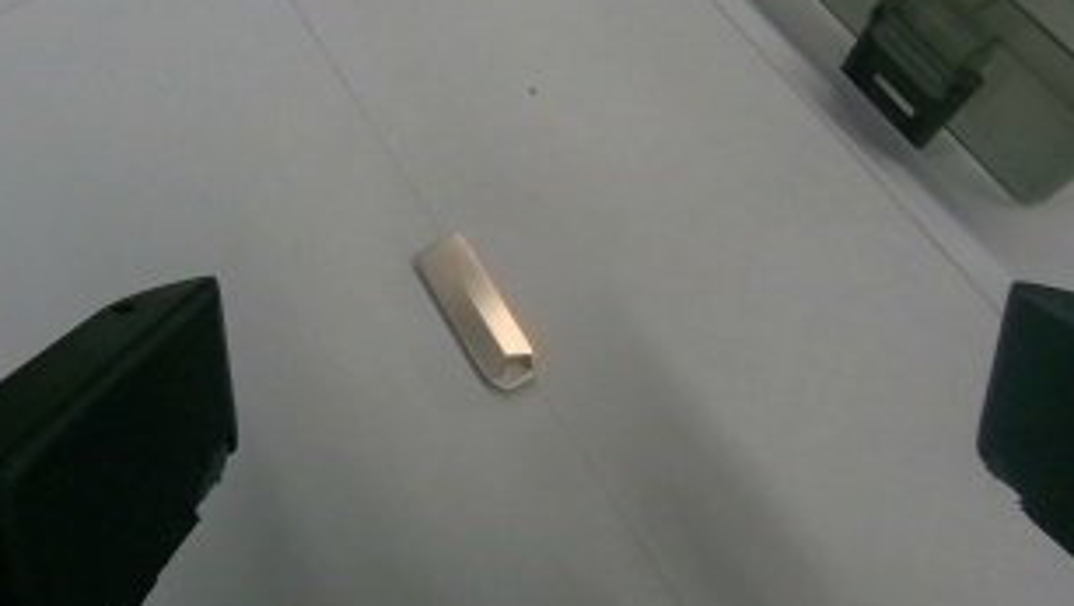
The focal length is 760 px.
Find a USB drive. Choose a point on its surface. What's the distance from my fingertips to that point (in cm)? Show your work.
Where the fingertips would meet: at (594, 309), depth: about 11.2 cm
USB drive: at (477, 310), depth: about 17.2 cm
Forward = object depth - fingertip depth = 17.2 - 11.2 = 6.0 cm
Right of the fingertips: about -2.2 cm
Down from the fingertips: about 0.4 cm
Straight-line distance = sqrt(forward^2 + right^2 + down^2) = sqrt(6.0^2 + (-2.2)^2 + 0.4^2) = 6.4 cm
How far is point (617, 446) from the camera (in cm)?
16.0
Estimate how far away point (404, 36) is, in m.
0.201
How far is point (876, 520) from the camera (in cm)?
15.1
